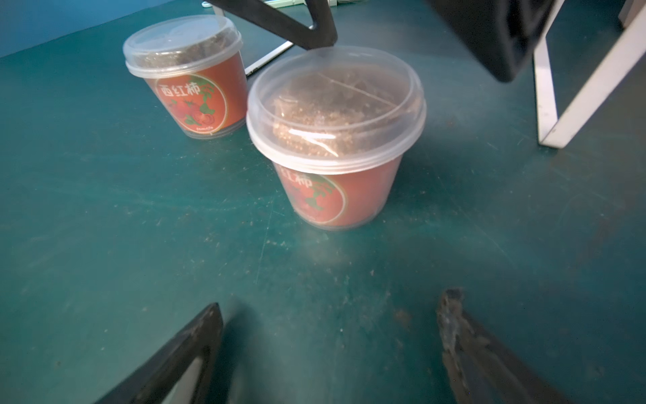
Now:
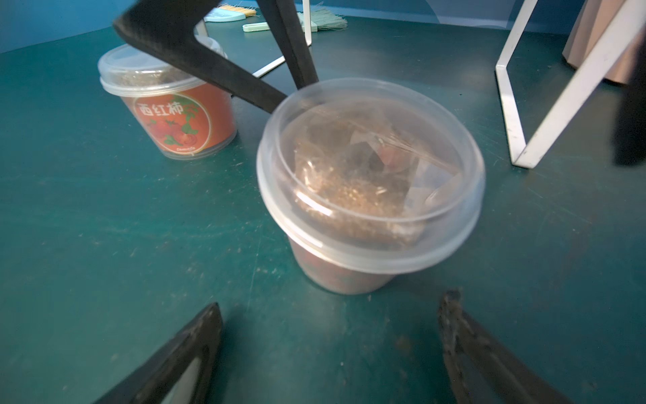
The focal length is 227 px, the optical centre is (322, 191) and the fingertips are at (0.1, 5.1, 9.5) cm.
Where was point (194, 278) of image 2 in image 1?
[210, 247]
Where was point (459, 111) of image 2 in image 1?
[485, 86]
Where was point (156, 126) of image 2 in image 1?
[176, 106]
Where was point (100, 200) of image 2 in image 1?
[131, 175]
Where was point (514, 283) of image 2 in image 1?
[525, 266]
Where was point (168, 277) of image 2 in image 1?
[188, 245]
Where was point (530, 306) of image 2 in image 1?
[540, 289]
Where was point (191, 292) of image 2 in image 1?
[208, 258]
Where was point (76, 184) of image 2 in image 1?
[111, 161]
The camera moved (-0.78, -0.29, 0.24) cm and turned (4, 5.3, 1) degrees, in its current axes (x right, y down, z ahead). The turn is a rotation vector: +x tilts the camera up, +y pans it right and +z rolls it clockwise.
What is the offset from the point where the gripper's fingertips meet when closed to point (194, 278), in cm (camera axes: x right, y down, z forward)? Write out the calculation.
Match in image 1: (210, 247)
Lens distortion: small
Without the rotation = (210, 247) rotated by (-4, -5.3, -1) degrees = (181, 270)
Disparity in x = 181 - 194 = -13 px
Pixels from centre = 181 - 322 = -141 px
Depth = (focal length · move right - pixels from centre · move ahead) / disparity = (227 · (-0.78) - (-141) · 0.24) / (-13) = (-177.06 - (-33.84)) / (-13) = -143.22 / (-13) = 11.0 cm
Right of the camera ≈ -6.3 cm
Down from the camera ≈ 3.9 cm
From the fingertips = (right, down, depth) - fingertips = (-6.3, 3.9, 11.0) - (0.1, 5.1, 9.5) = (-6.4, -1.2, 1.5) cm
Would the fingertips close on that exact spot? no
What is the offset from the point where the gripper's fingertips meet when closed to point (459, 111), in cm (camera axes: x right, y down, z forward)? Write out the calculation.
Match in image 1: (485, 86)
Lens distortion: small
Without the rotation = (485, 86) rotated by (-4, -5.3, -1) degrees = (450, 108)
Disparity in x = 450 - 459 = -9 px, too small to triangulate
Depth ≈ 24.1 cm
Right of the camera ≈ 14.6 cm
Down from the camera ≈ -7.9 cm
From the fingertips = (right, down, depth) - fingertips = (14.6, -7.9, 24.1) - (0.1, 5.1, 9.5) = (14.5, -13.0, 14.6) cm
Would the fingertips close on that exact spot? no
